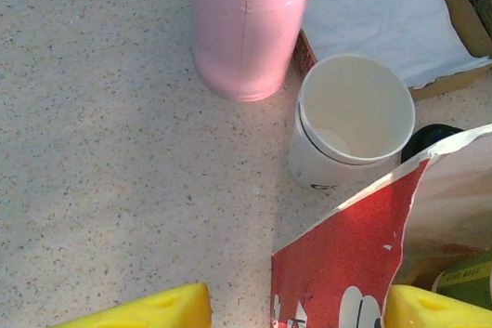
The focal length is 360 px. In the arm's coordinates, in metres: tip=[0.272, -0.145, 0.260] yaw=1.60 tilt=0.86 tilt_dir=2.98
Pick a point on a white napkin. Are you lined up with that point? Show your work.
White napkin: pixel (376, 5)
Spot straight below the gripper: (238, 308)
Gap right in the image ~ 0.138 m
Gap up in the image ~ 0.338 m
Image right, in the arm's axes = (cos(yaw), sin(yaw)) = (cos(1.60), sin(1.60)) = (-0.029, 1.000)
Image up, in the arm's axes = (-sin(yaw), cos(yaw)) = (-1.000, -0.029)
Move = gap right * image right + gap up * image up = 0.138 * (-0.029, 1.000) + 0.338 * (-1.000, -0.029) = (-0.342, 0.128) m
Goal = tip + move = (0.272, -0.145) + (-0.342, 0.128) = (-0.070, -0.017) m
Distance to move = sqrt((-0.342)**2 + 0.128**2) = 0.365 m
Lined up (within 0.02 m)? 0.365 >= 0.02, so no
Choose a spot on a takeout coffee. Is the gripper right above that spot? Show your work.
Takeout coffee: pixel (353, 120)
Spot straight below the gripper: (238, 308)
Gap right in the image ~ 0.090 m
Gap up in the image ~ 0.163 m
Image right, in the arm's axes = (cos(yaw), sin(yaw)) = (cos(1.60), sin(1.60)) = (-0.029, 1.000)
Image up, in the arm's axes = (-sin(yaw), cos(yaw)) = (-1.000, -0.029)
Move = gap right * image right + gap up * image up = 0.090 * (-0.029, 1.000) + 0.163 * (-1.000, -0.029) = (-0.166, 0.085) m
Goal = tip + move = (0.272, -0.145) + (-0.166, 0.085) = (0.106, -0.060) m
Distance to move = sqrt((-0.166)**2 + 0.085**2) = 0.186 m
Lined up (within 0.02 m)? 0.186 >= 0.02, so no
